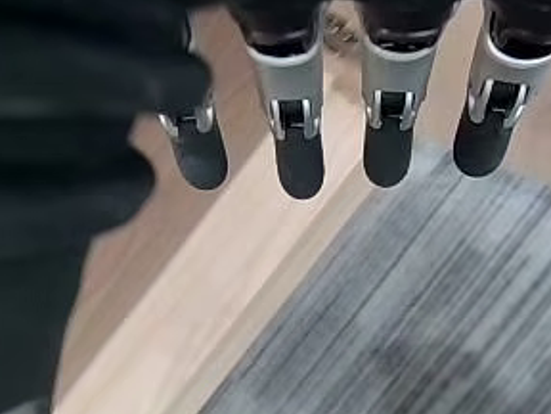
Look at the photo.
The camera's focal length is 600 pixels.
1. distance camera pixel 293,66
13.5 cm
2. Pixel 546,183 — depth?
54.1 cm
3. Looking at this photo, what's the depth of pixel 85,85?
5.5 cm
4. Based on this photo, what's the distance between pixel 293,66 and pixel 66,85?
8.6 cm
5. How far off is pixel 287,242 from whoever took this picture?
58.8 cm
6. Not the pixel distance, the real one: how far is pixel 414,409 from pixel 85,85?
54.8 cm
7. distance from camera to pixel 414,409?
54.4 cm
8. From the viewpoint of this shot, is pixel 66,85 under 10 cm away? True or false?
true
